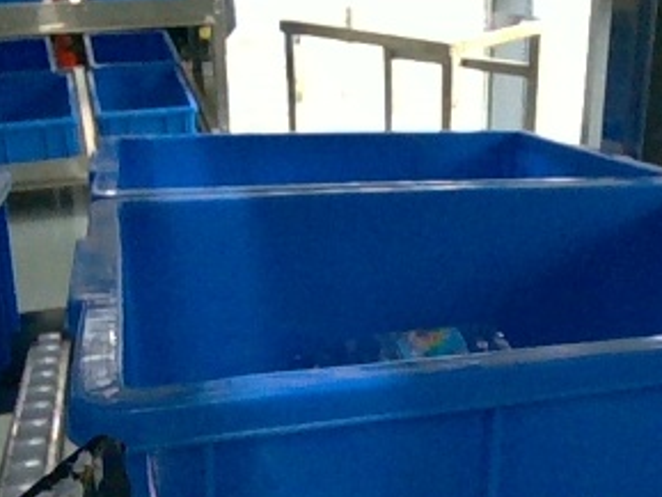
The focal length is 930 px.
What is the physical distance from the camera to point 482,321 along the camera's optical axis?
69.5cm

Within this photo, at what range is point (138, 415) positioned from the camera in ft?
0.931

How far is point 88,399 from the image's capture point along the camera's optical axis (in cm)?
28.9

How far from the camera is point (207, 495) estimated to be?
0.300 m

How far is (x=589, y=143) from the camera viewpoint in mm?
974

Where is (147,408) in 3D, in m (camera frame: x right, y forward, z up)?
(-0.054, 0.285, -0.048)

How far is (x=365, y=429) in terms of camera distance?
1.013 ft

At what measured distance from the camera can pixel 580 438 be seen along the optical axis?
33.3cm

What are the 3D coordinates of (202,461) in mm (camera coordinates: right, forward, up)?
(-39, 296, -67)

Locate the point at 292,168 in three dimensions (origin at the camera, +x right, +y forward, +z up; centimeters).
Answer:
(-3.6, 93.4, 8.0)

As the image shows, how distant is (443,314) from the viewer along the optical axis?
2.252 ft

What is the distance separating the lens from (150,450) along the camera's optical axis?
0.941 feet
